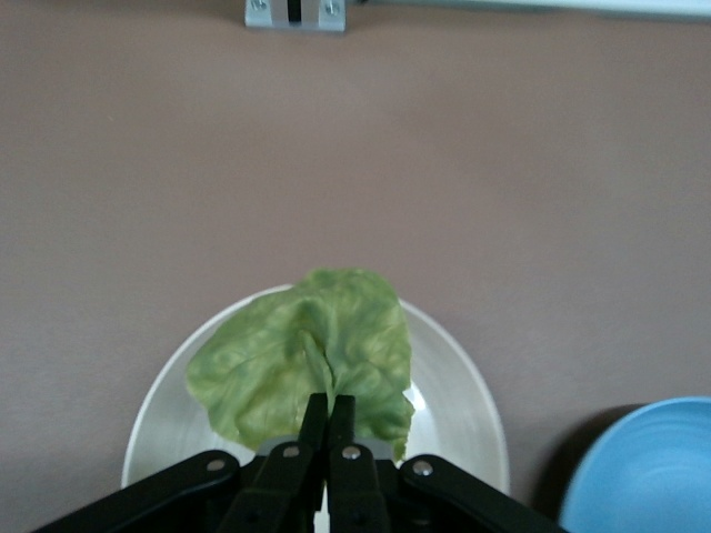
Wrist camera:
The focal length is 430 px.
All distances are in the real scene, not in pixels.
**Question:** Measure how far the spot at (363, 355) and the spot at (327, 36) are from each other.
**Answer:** They're about 29.3 cm apart.

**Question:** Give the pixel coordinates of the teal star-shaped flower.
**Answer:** This image doesn't seem to have a teal star-shaped flower in it.

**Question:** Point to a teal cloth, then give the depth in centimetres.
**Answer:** I don't see the teal cloth anywhere in the frame.

